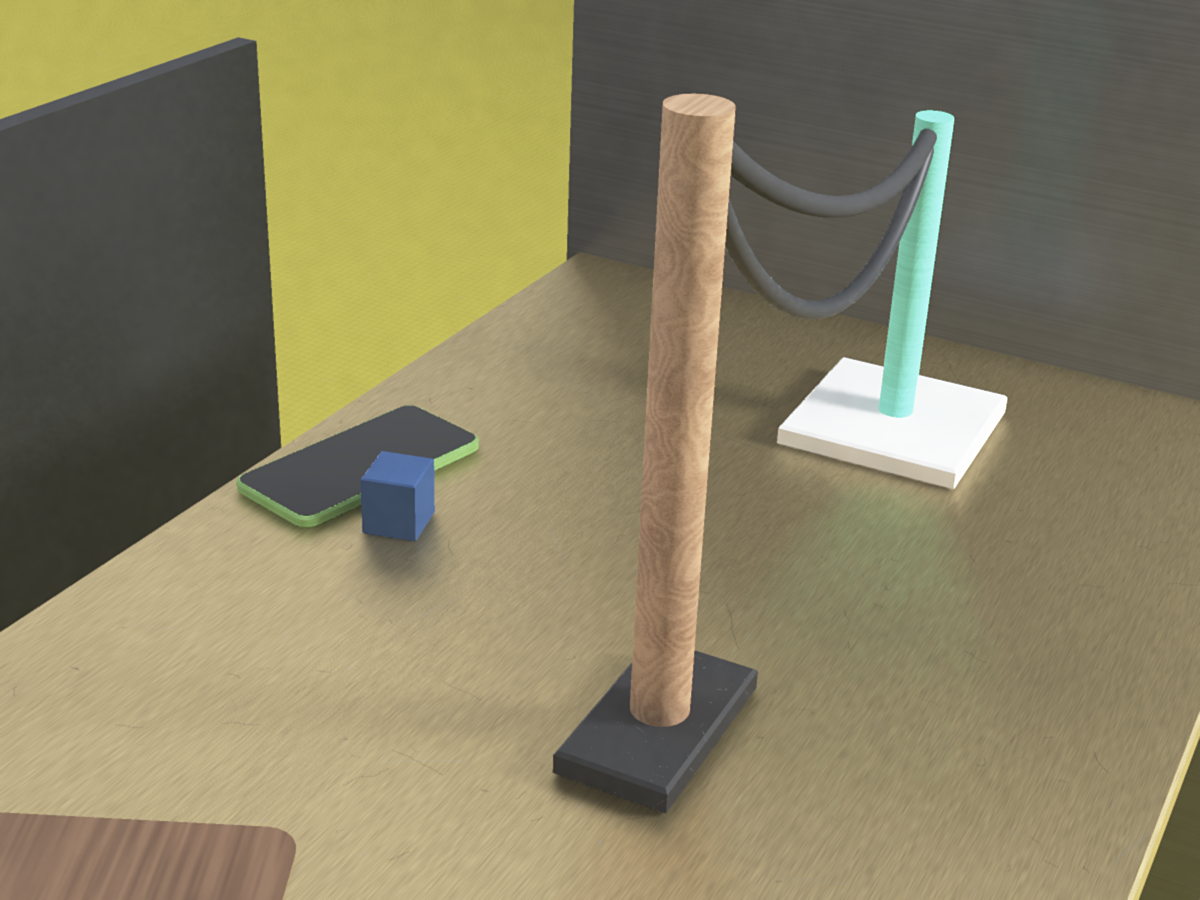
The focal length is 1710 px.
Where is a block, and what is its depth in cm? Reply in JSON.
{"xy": [397, 496], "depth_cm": 98.8}
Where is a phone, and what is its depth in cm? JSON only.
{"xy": [344, 458], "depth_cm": 106.8}
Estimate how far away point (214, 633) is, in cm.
91.3
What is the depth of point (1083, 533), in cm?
103.7
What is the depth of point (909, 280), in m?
1.083
